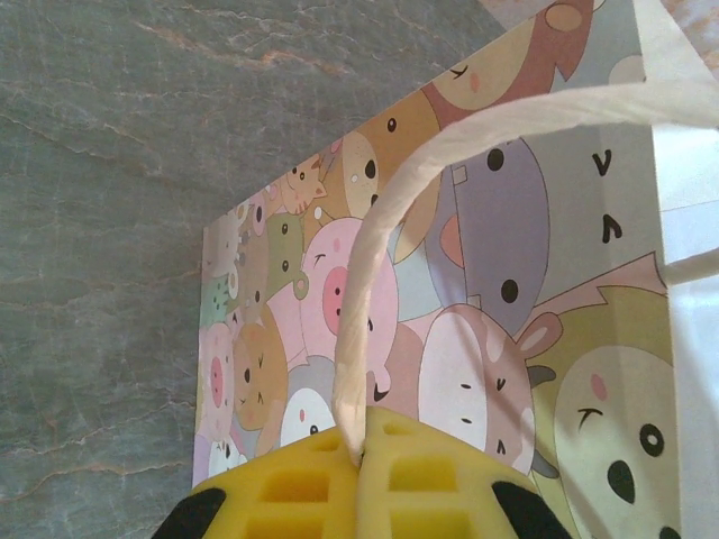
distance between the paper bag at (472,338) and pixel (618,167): 0.052 m
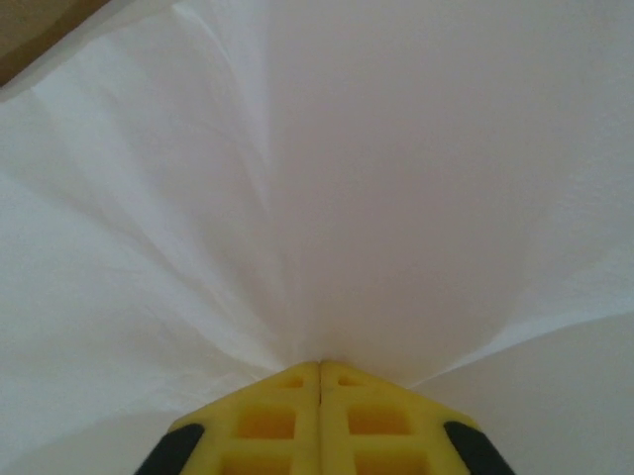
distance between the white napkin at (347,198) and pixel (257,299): 0.031 m
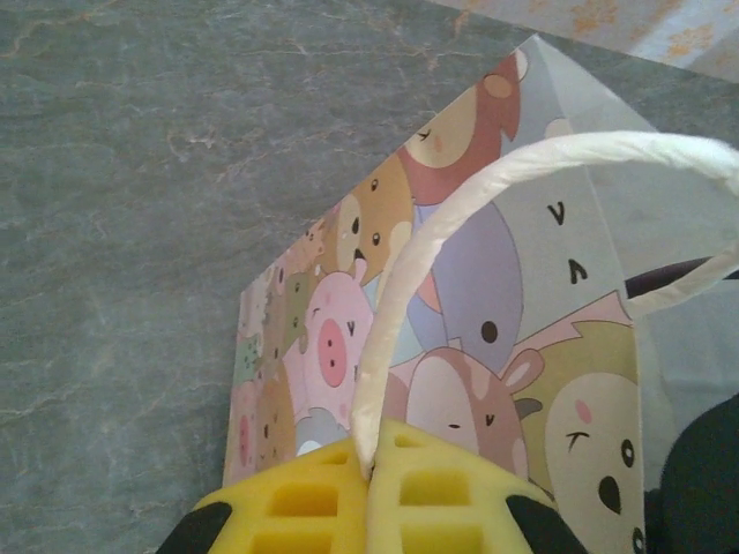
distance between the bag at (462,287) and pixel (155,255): 0.291 m
